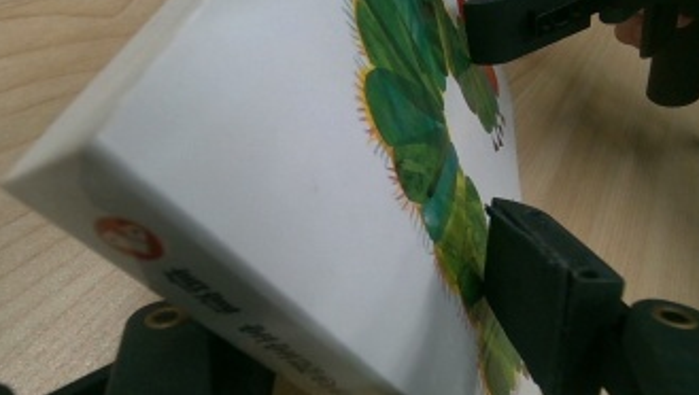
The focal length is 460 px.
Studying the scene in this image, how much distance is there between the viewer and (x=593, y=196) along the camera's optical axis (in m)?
0.222

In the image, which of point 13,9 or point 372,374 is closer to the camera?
point 372,374

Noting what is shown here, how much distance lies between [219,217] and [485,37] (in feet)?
0.445

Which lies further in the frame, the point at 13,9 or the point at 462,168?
the point at 13,9

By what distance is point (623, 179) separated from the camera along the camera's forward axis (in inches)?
9.55

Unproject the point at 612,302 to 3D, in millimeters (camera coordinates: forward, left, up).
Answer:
(70, -40, -16)

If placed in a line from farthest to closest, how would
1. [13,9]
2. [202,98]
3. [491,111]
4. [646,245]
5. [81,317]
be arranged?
1. [646,245]
2. [491,111]
3. [13,9]
4. [81,317]
5. [202,98]

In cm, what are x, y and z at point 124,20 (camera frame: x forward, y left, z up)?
(15.9, 7.8, 6.2)

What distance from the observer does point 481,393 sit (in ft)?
0.292

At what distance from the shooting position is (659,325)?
0.207 ft

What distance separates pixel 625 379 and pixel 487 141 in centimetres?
10.5

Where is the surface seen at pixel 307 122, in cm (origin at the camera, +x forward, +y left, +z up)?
(6.4, 0.6, 1.0)

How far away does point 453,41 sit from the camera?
0.149 metres

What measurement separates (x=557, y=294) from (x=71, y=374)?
0.099 m

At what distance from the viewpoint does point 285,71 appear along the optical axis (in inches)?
2.47

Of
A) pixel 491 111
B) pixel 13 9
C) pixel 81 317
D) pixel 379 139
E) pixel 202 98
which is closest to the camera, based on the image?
pixel 202 98

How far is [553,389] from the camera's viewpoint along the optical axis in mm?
76

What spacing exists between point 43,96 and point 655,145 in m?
0.311

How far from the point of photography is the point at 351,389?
68 mm

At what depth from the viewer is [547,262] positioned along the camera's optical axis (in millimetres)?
77

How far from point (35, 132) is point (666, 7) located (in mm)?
210

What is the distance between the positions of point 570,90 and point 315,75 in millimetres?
249

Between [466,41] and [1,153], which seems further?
[466,41]
